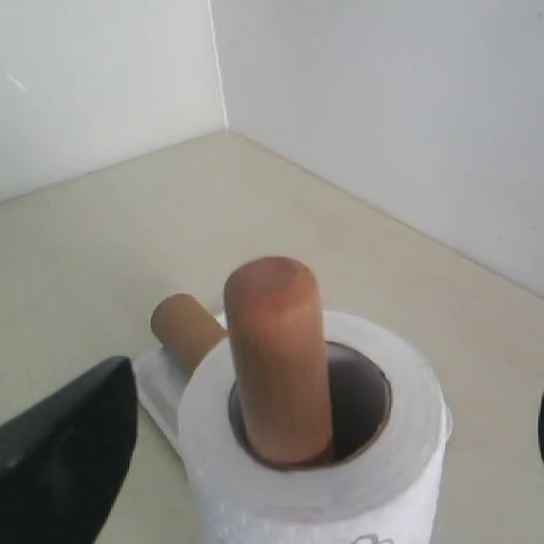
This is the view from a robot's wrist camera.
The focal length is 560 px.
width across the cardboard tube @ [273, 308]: 24 mm.
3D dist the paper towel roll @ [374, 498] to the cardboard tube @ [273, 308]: 56 mm.
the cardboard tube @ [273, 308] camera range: 131 mm.
